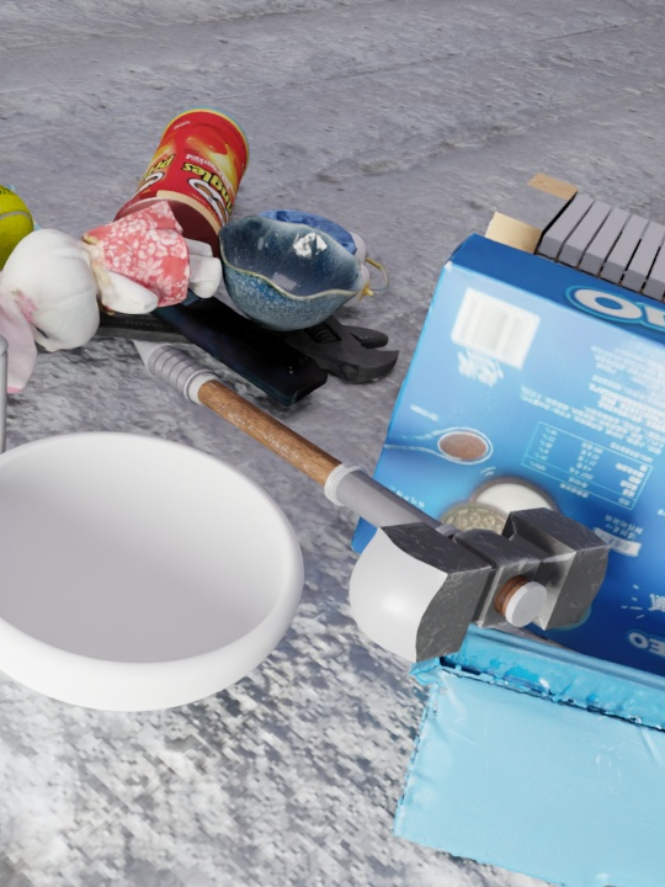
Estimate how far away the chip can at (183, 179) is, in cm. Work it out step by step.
Edges: (227, 116), (185, 237)
True span across the view: about 10.5 cm
Span in the image = sqrt((227 - 185)^2 + (237 - 116)^2) = 128 px
Focal length: about 1130 px
Distance = focal length * true span / span in the image = 1130 * 10.5 / 128 = 92.7 cm
